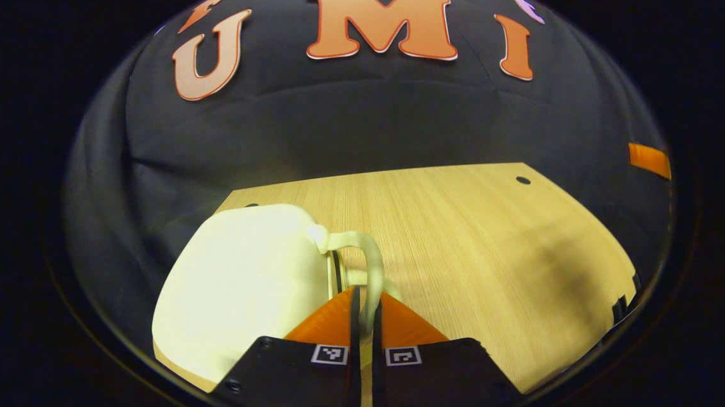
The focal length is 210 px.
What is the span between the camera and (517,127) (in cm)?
51.1

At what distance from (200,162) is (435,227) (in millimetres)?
773

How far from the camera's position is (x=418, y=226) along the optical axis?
1.436 feet

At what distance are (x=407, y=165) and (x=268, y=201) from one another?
45.9 centimetres

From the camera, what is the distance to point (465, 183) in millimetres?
556

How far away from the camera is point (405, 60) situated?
0.383 m

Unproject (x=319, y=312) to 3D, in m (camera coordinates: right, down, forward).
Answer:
(-0.026, 0.074, 0.103)

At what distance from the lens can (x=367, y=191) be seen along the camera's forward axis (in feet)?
1.885

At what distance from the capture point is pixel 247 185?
0.634 m

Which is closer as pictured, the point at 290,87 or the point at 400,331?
the point at 400,331

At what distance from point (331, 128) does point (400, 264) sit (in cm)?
42.7

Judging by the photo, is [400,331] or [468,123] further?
[468,123]

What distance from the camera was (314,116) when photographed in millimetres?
486

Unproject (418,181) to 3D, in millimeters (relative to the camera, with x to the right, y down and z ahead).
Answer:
(166, -75, 588)

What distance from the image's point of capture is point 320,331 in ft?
0.275

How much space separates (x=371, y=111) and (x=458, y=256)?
0.448 metres

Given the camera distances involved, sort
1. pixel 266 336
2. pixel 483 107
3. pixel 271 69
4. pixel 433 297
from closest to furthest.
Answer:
1. pixel 266 336
2. pixel 433 297
3. pixel 271 69
4. pixel 483 107

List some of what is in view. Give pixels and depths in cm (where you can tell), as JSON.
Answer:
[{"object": "small cream suitcase", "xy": [248, 277]}, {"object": "wooden table", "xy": [489, 245], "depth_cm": 35.9}]
